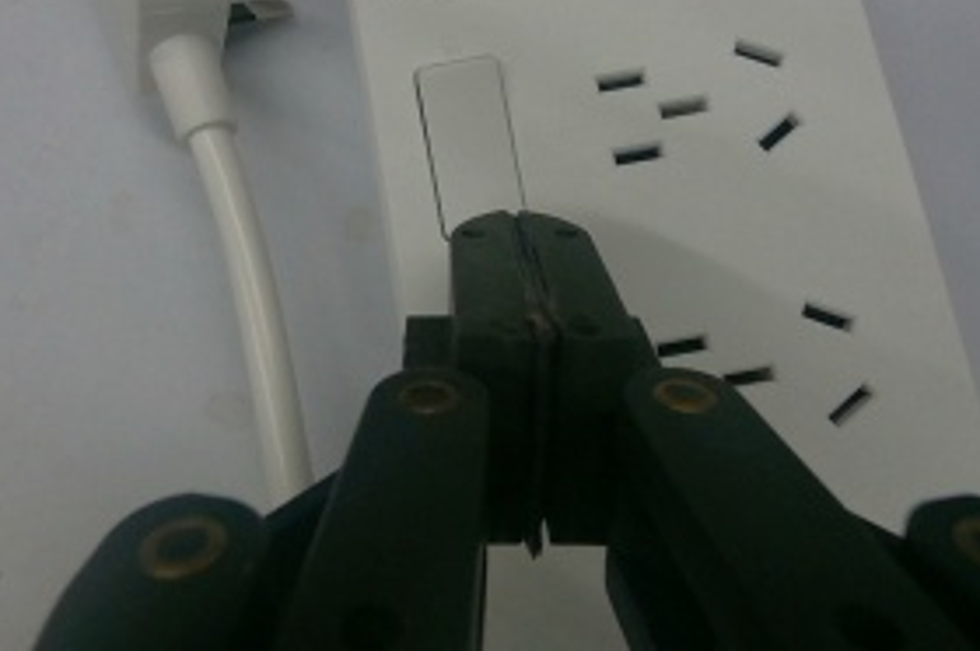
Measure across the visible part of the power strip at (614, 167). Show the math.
Actual span ≈ 8.4 cm
Opposite edges: (389, 232), (884, 91)
Span in the image = √((884 - 389)² + (232 - 91)²) = 515 px
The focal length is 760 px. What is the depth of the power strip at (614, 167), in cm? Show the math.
Distance = focal length × actual span / span in the image = 760 × 8.4 / 515 = 12.4 cm
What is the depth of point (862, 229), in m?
0.120
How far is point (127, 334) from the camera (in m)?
0.147
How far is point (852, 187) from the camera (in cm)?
12.1
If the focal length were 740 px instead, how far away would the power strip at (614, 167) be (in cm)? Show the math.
Distance = focal length × actual span / span in the image = 740 × 8.4 / 515 = 12.1 cm
